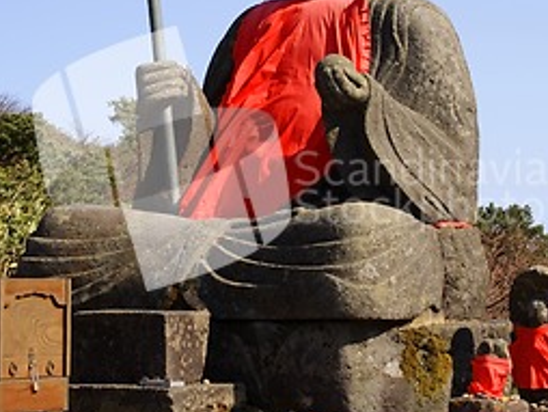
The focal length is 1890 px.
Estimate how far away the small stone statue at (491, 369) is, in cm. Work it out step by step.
Edges: (489, 339), (489, 398)
Physical size ≈ 29.9 cm
Size in pixels = 398 - 339 = 59 px
Depth = focal length * physical size / size in pixels = 1890 * 29.9 / 59 = 957.8 cm
